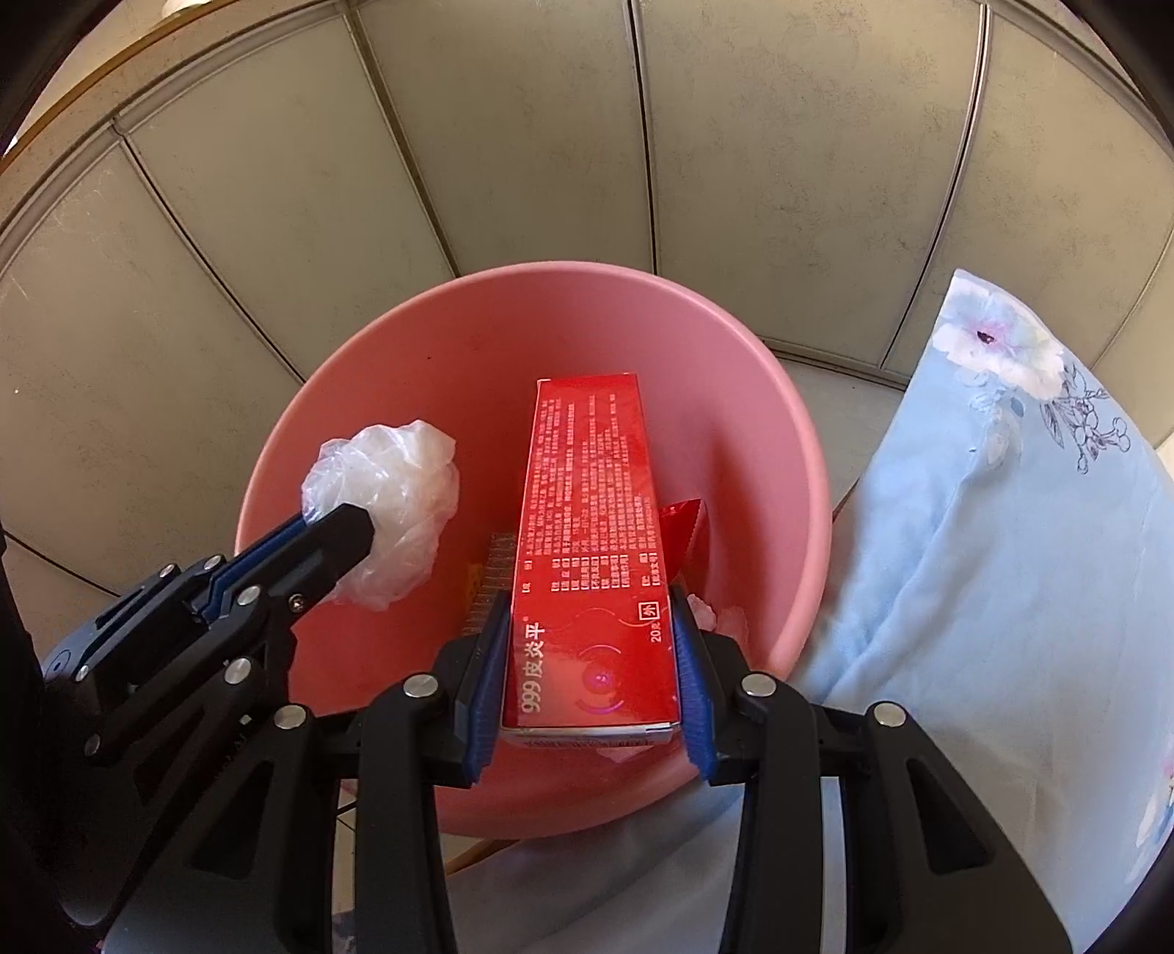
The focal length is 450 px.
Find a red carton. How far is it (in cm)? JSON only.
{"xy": [593, 664], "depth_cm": 9.9}
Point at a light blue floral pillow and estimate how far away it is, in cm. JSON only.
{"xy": [963, 584], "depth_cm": 11.1}
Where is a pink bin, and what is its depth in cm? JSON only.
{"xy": [458, 359], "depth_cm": 22.3}
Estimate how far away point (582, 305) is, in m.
0.20
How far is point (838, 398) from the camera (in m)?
0.66
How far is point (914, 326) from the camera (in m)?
0.53
